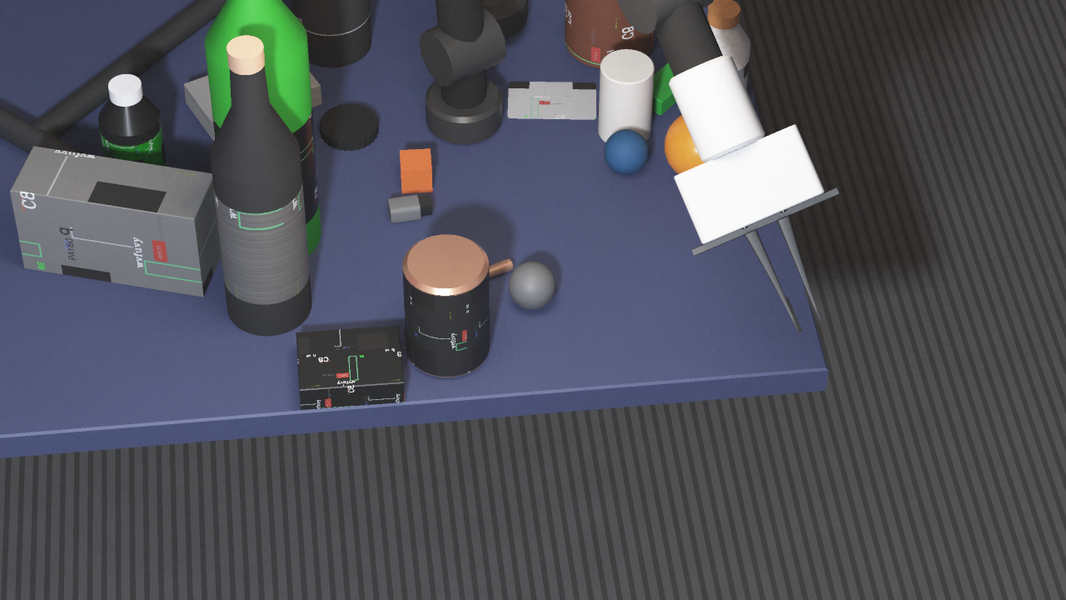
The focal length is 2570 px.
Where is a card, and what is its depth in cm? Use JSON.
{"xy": [552, 100], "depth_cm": 250.5}
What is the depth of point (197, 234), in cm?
226.2
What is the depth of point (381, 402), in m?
2.223
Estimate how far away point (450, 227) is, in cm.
238.0
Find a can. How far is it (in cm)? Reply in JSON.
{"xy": [446, 305], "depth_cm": 217.8}
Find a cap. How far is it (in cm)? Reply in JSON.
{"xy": [349, 127], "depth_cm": 246.0}
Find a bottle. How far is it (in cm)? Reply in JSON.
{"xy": [131, 123], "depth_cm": 233.6}
